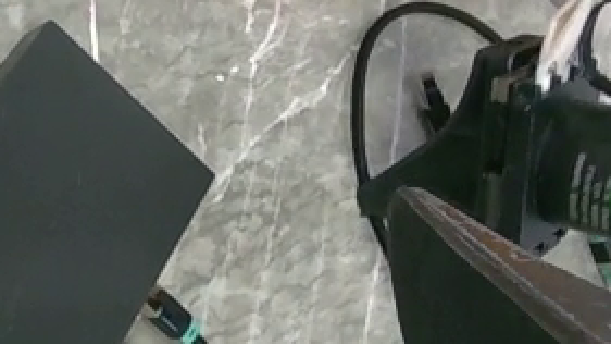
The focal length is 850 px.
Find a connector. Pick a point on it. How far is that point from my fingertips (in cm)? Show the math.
Where the fingertips would meet: at (145, 202), depth ≈ 14.9 cm
Connector: at (166, 312), depth ≈ 35.3 cm
Ahead = object depth − fingertip depth = 35.3 − 14.9 = 20.4 cm
Right of the fingertips ≈ 0.0 cm
Down from the fingertips ≈ 7.0 cm
Total distance = √(ahead² + right² + down²) = √(20.4² + 0.0² + 7.0²) = 21.6 cm
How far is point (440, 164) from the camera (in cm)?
39.6
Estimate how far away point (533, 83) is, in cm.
34.6
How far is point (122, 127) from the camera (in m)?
0.347
